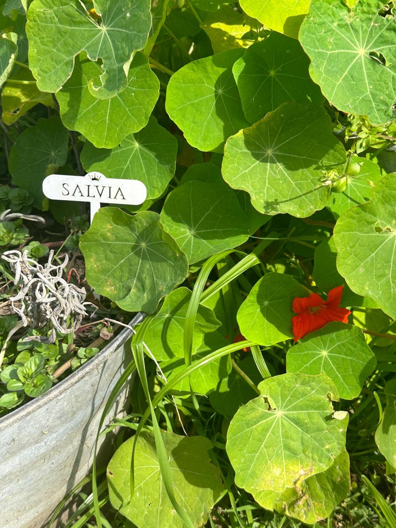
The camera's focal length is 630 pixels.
**I need the actual distance from the shaded leaf at (285,159) to the garden plant marker at (94,190), not the on-screen one. Give it in cm. Number only.**
15.9

**distance camera the nasturtium leaf at (285,433)
Give it in cm. Number only.**
50.1

**If I'm looking through this camera, how far away is the garden plant marker, in cm? Number only.**
52.0

**How far off is the nasturtium leaf at (285,433) from the red nasturtium flower at (317,312), in cm? Number only.**
10.4

